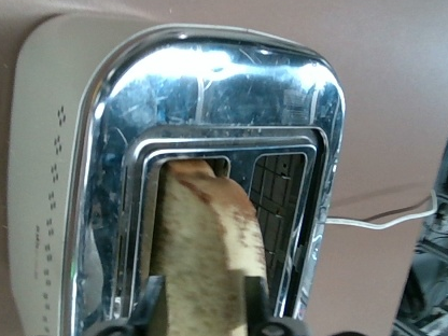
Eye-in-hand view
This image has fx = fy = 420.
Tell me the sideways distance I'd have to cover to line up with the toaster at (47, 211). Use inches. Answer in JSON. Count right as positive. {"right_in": -3.0}
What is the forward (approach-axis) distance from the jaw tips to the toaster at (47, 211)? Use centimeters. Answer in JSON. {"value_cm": 3.5}
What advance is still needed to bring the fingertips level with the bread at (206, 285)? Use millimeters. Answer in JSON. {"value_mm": 13}
